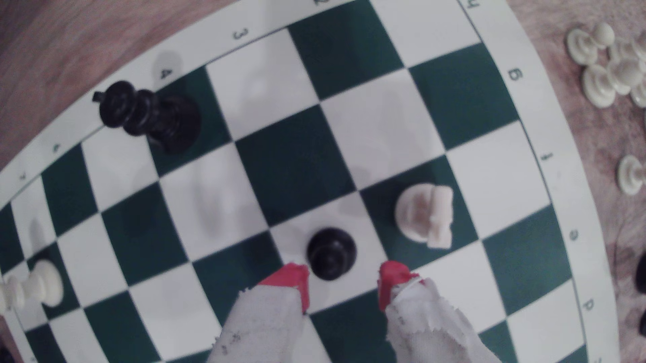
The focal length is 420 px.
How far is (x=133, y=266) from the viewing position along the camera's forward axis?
16.2cm

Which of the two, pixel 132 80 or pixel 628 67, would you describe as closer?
pixel 628 67

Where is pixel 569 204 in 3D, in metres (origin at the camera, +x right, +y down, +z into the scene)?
(0.101, 0.006, 0.157)

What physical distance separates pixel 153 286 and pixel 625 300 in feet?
0.76

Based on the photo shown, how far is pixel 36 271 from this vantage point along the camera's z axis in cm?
15.1

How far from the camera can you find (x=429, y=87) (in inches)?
6.29

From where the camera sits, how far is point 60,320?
0.16 metres

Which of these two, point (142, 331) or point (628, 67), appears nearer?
point (628, 67)

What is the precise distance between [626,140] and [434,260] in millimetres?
119

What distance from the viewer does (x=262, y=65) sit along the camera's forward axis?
0.16 m

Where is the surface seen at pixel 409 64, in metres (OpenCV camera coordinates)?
(0.029, -0.051, 0.160)

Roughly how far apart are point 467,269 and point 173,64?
0.15 m

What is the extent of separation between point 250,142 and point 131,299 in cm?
9.2

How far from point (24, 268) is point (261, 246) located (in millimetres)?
155

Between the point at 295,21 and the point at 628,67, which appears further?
the point at 295,21

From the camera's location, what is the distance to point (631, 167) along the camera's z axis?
0.15 m

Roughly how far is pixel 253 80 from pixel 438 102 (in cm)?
7.5

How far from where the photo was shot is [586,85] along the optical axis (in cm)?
15.4

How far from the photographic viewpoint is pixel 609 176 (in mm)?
157

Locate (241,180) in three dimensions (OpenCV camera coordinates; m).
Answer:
(-0.039, -0.004, 0.162)

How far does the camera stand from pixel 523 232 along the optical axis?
0.16 metres
